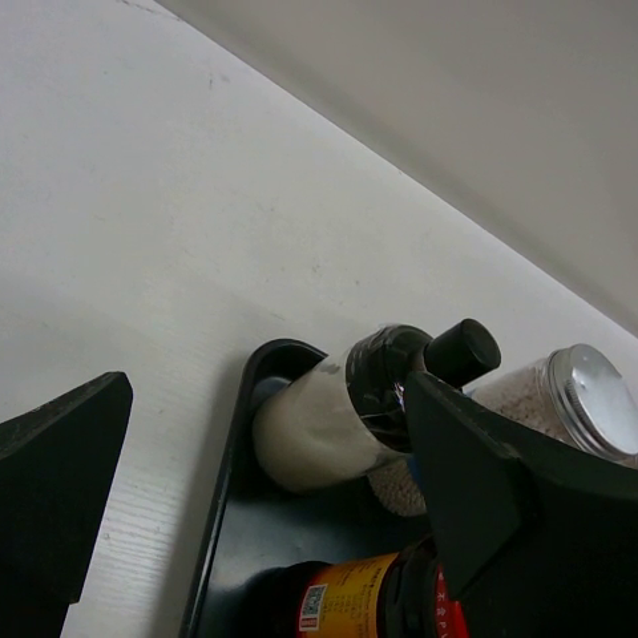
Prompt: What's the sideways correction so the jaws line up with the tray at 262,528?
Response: left 0.006 m

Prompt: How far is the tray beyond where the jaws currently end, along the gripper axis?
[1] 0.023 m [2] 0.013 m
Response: [2] 0.013 m

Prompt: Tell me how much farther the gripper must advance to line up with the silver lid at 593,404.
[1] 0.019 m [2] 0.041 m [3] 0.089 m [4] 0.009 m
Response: [2] 0.041 m

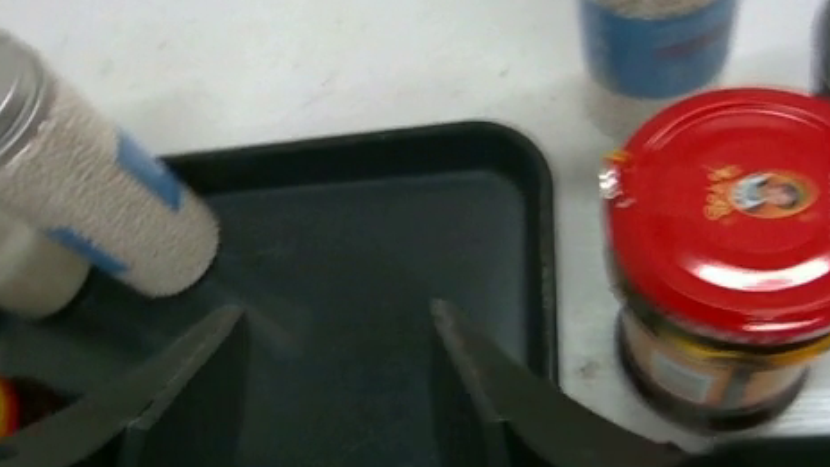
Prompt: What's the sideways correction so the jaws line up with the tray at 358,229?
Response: right 0.006 m

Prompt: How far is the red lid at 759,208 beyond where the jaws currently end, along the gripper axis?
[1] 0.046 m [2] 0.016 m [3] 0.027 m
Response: [3] 0.027 m

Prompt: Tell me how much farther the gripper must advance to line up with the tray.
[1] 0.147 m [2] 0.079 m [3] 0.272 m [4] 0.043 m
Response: [1] 0.147 m

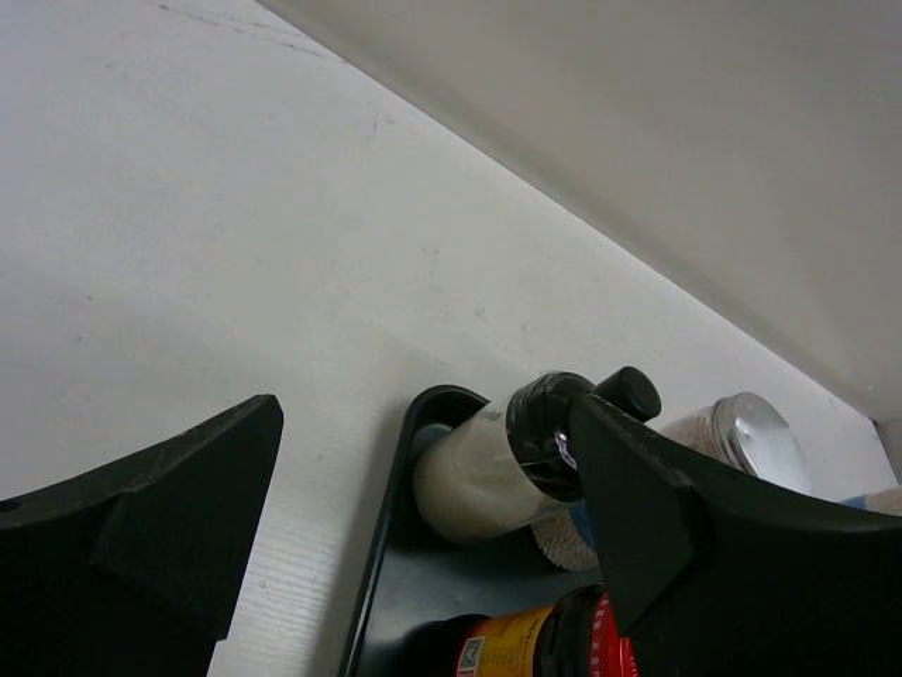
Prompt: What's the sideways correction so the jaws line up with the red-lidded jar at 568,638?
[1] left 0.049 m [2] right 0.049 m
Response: [2] right 0.049 m

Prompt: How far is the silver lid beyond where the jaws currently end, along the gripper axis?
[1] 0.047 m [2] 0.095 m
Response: [1] 0.047 m

